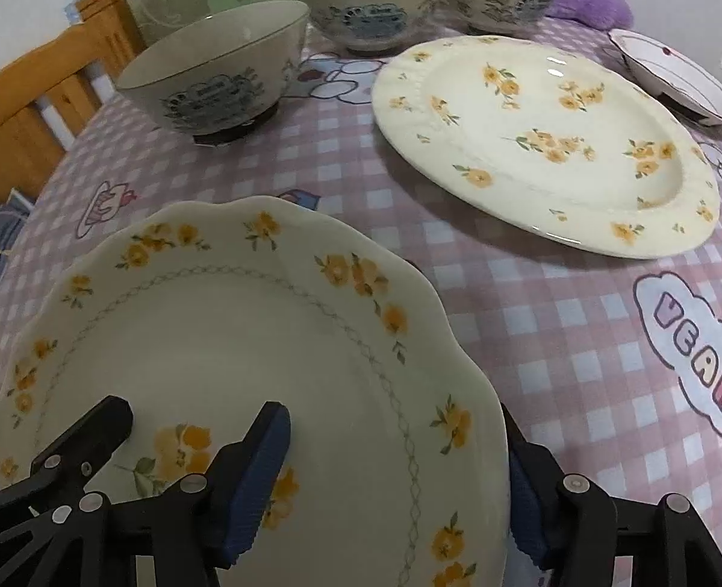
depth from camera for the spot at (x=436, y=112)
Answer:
7.1 in
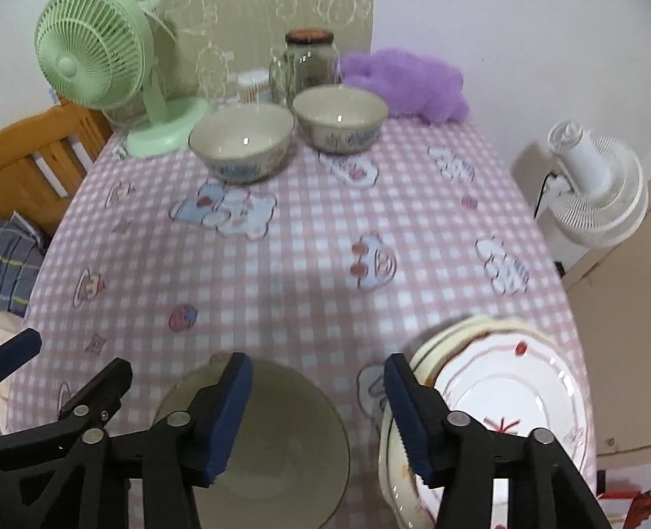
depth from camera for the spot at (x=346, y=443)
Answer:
6.0 in
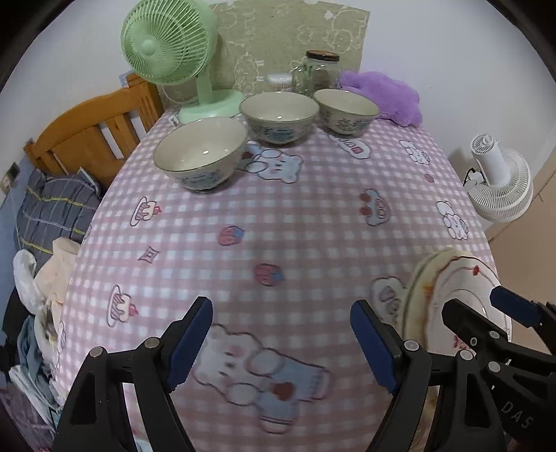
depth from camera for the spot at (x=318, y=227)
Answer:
10.1 in
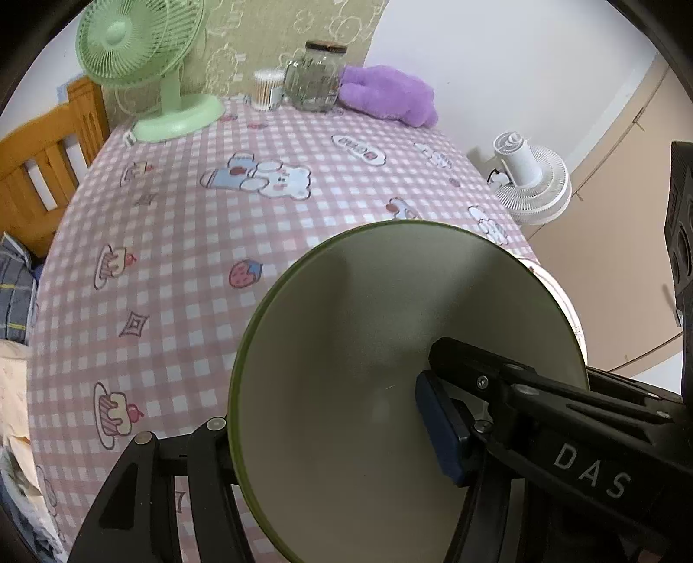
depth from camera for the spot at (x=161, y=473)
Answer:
2.1 in
